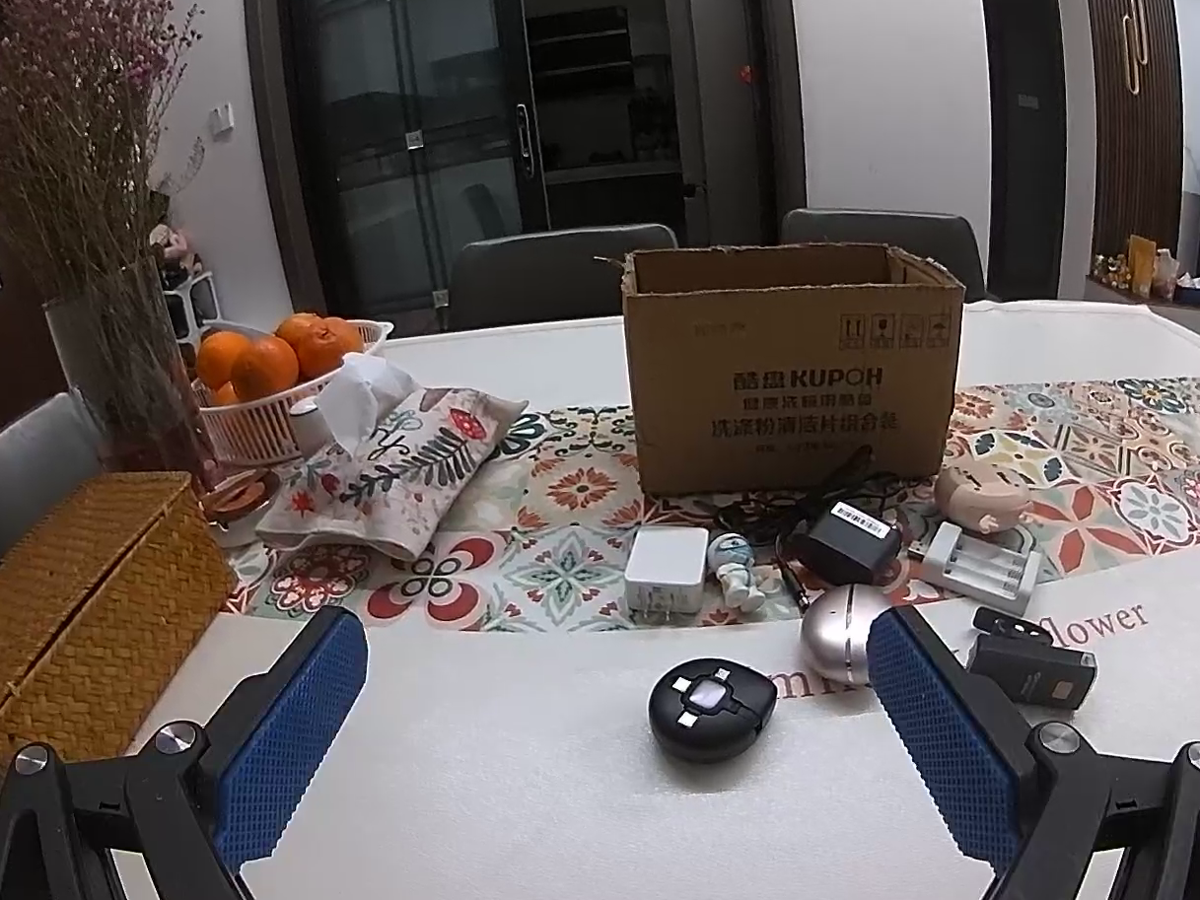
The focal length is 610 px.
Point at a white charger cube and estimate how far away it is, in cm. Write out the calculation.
Position in the image: (666, 565)
Edges: (624, 569), (705, 577)
Size in pixels = √((705 - 624)² + (577 - 569)²) = 81 px
Real size ≈ 4.6 cm
Depth = focal length · real size / size in pixels = 610 · 4.6 / 81 = 34.6 cm
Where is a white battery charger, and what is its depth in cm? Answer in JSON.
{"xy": [984, 565], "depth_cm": 32.2}
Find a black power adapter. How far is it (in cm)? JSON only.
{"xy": [851, 540], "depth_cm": 32.9}
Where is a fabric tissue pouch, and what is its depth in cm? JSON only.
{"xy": [388, 469], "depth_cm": 39.6}
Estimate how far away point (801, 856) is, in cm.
19.9
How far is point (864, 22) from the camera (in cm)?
123.4
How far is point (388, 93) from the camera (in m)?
1.487
